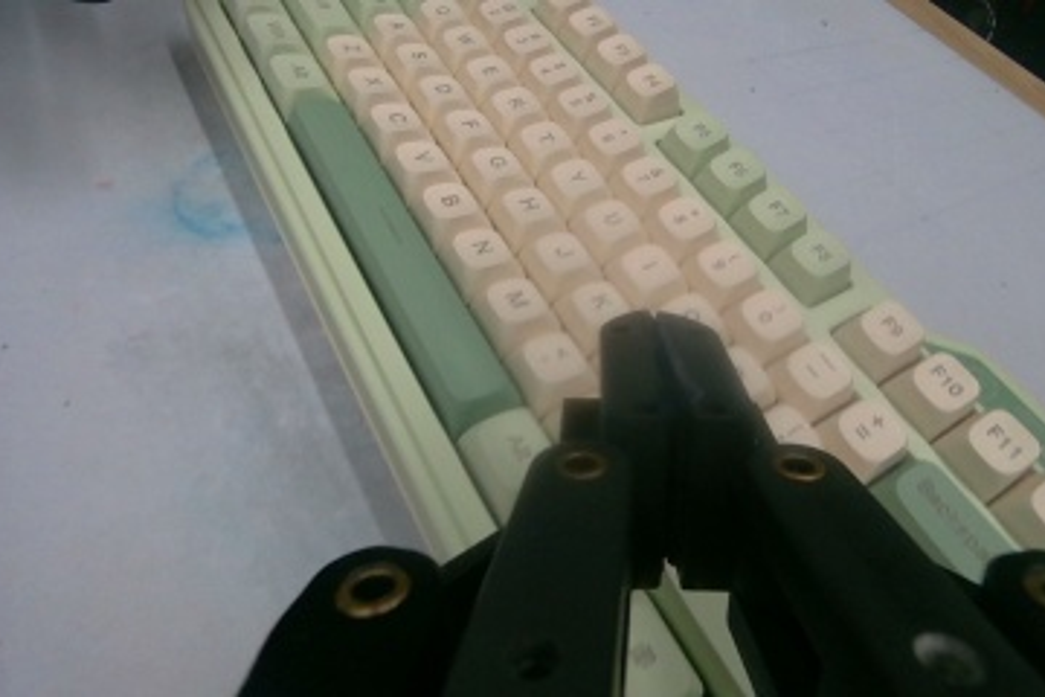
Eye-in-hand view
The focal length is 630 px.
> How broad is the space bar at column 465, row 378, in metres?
0.017 metres
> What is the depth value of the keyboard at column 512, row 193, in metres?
0.177 metres
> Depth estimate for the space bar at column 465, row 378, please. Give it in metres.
0.141 metres
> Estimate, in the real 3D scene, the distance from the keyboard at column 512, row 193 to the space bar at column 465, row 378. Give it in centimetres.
6.2 centimetres
